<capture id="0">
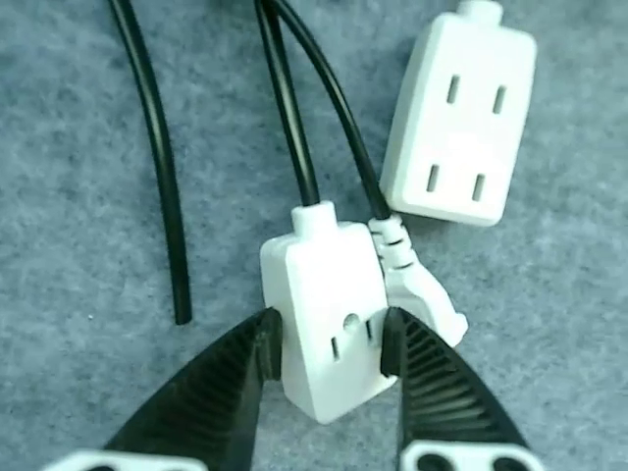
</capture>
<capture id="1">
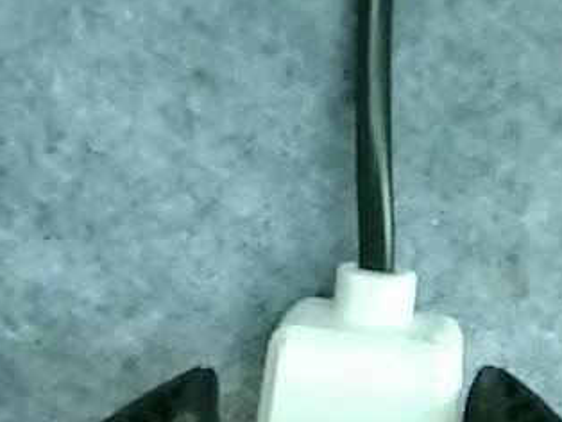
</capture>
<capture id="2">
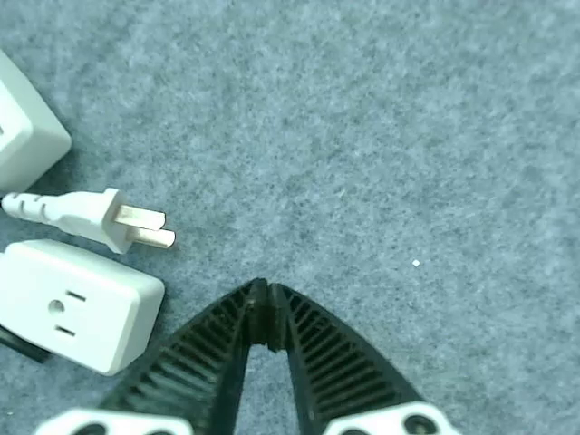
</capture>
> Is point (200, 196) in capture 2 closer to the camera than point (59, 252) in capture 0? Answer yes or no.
No.
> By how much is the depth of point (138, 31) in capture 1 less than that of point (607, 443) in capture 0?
31 mm.
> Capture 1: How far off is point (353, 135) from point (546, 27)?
32 mm.
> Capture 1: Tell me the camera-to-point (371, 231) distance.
124 mm.
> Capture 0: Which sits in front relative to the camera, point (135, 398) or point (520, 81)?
Point (520, 81).
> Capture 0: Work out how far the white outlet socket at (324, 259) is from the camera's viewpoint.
120 mm.
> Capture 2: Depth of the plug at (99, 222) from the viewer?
129 mm.
